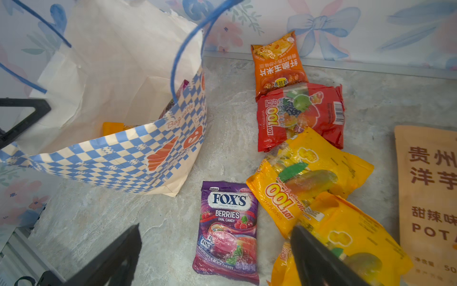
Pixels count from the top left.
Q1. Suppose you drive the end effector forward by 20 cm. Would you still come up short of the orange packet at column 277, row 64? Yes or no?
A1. yes

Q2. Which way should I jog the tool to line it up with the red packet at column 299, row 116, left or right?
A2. right

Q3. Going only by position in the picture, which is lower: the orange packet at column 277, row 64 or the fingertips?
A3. The fingertips are lower in the picture.

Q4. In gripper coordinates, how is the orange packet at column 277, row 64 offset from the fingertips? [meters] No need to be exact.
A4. It's 0.15 m to the right, 0.07 m up and 0.39 m forward in the gripper's frame.

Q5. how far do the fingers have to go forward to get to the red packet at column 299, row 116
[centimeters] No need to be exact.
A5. Approx. 26 cm.

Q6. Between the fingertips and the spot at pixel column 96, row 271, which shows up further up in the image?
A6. The fingertips are further up in the image.

